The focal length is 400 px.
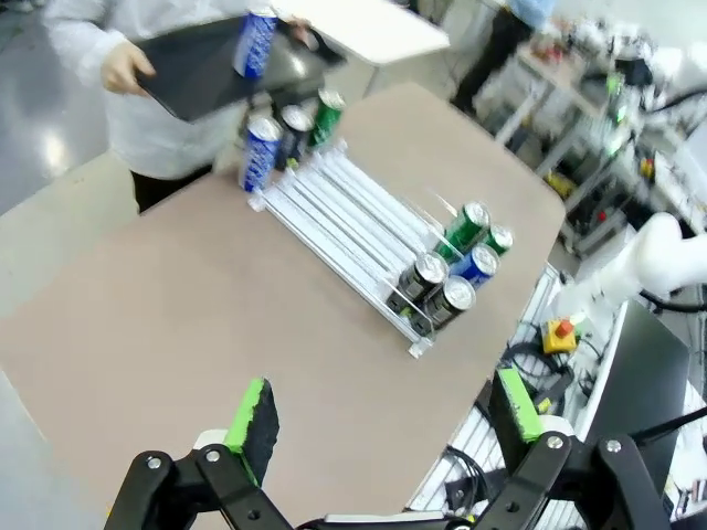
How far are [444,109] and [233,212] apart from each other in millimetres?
704

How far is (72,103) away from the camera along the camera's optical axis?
5.566 ft

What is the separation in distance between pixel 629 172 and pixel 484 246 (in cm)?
172.7

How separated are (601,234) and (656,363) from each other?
155.4 centimetres

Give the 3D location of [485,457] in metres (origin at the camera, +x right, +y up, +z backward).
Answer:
(0.255, -0.354, -0.736)

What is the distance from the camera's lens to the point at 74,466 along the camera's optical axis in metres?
0.380

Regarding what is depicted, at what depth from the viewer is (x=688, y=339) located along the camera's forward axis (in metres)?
2.573

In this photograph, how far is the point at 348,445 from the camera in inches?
20.74

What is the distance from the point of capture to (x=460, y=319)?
695mm

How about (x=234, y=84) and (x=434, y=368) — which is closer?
(x=234, y=84)

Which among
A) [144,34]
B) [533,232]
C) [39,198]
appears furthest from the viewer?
[39,198]

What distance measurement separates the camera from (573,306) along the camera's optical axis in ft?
3.034

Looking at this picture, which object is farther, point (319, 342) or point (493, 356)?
point (493, 356)

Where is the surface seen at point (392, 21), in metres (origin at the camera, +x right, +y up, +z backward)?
(0.126, 1.036, -1.334)

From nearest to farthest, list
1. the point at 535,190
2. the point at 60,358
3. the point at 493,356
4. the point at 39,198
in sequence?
the point at 60,358 < the point at 493,356 < the point at 535,190 < the point at 39,198

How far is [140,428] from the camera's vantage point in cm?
44.0

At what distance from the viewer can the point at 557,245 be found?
7.768 ft

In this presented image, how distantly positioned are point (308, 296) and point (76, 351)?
36.1 centimetres

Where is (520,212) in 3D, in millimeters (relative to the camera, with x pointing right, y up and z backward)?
(393, 176, -915)

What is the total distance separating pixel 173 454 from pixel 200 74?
1.780ft

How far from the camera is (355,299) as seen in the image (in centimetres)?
64.1

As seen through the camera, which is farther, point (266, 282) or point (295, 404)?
point (266, 282)

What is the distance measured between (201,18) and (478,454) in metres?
0.963
